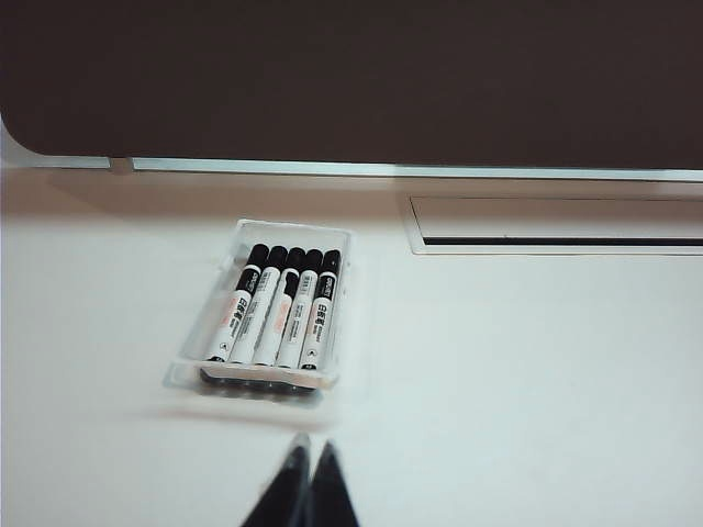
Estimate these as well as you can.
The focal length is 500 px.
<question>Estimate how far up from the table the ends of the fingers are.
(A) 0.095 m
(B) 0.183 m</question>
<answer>B</answer>
